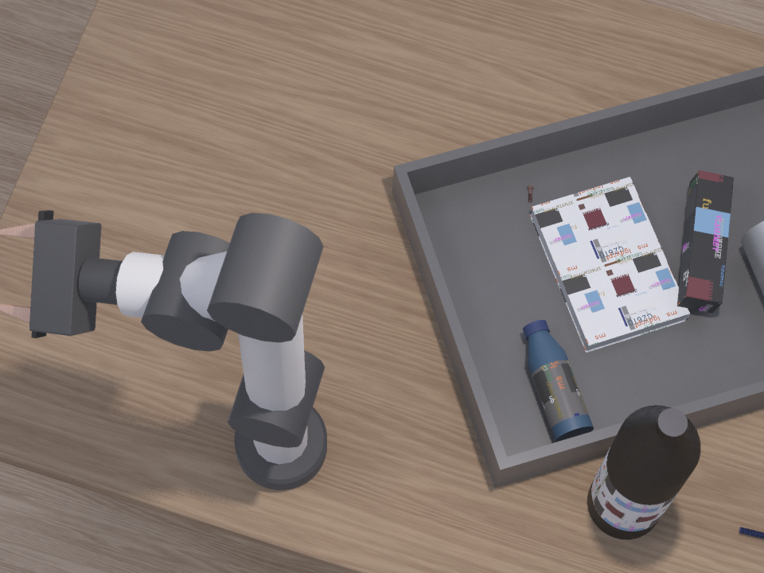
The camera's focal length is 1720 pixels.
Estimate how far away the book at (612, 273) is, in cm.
220.0
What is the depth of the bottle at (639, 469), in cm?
180.5
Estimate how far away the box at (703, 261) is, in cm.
215.6
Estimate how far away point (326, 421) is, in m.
2.046
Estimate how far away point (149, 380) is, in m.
2.060
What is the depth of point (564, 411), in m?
2.007
